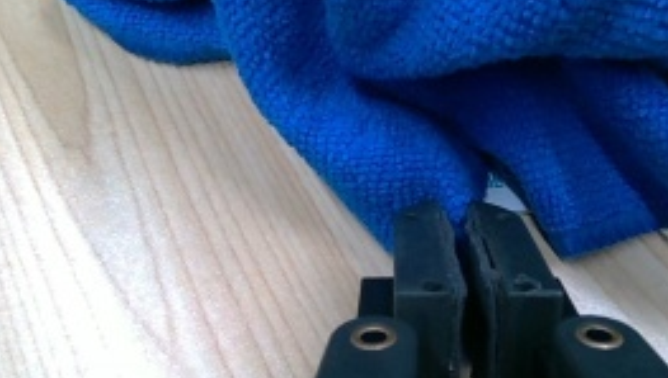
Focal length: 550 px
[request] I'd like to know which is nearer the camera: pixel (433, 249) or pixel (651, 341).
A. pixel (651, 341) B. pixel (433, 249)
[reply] B. pixel (433, 249)
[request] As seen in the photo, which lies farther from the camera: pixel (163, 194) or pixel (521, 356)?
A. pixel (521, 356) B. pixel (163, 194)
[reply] B. pixel (163, 194)
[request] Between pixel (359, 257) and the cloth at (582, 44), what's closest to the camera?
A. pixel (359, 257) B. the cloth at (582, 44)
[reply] B. the cloth at (582, 44)
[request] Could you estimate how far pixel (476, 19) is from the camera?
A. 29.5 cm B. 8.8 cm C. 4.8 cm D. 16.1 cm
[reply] B. 8.8 cm
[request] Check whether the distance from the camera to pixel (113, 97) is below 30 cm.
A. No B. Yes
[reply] B. Yes
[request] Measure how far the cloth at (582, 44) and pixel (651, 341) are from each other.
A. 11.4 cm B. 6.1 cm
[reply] B. 6.1 cm
